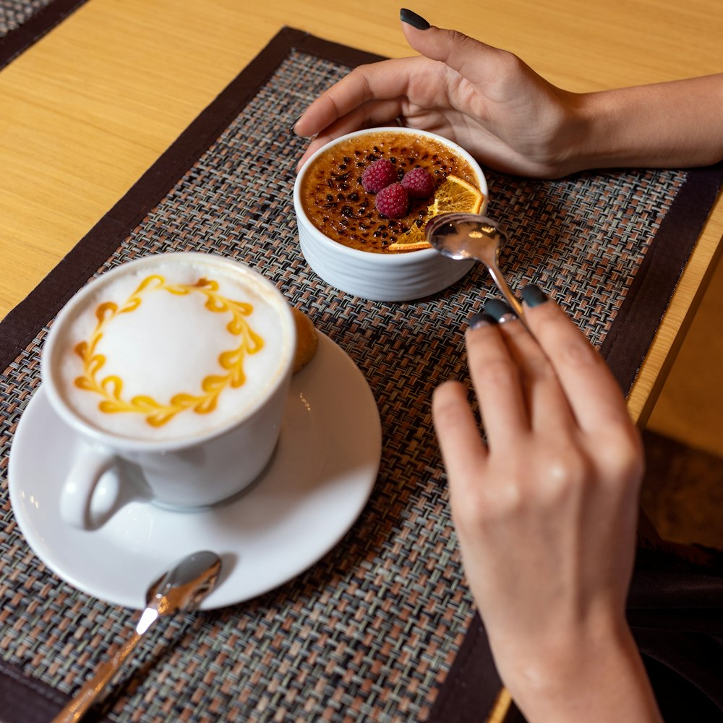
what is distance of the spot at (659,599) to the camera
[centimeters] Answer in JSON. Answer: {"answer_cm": 55.4}
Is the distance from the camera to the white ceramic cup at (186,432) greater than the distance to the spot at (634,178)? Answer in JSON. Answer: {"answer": false}
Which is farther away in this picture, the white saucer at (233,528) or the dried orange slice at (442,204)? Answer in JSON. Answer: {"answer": "dried orange slice"}
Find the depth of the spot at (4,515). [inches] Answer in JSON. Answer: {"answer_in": 19.5}
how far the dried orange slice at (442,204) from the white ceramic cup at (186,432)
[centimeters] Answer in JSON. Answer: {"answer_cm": 19.4}
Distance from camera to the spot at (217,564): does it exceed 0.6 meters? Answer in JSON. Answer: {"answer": false}
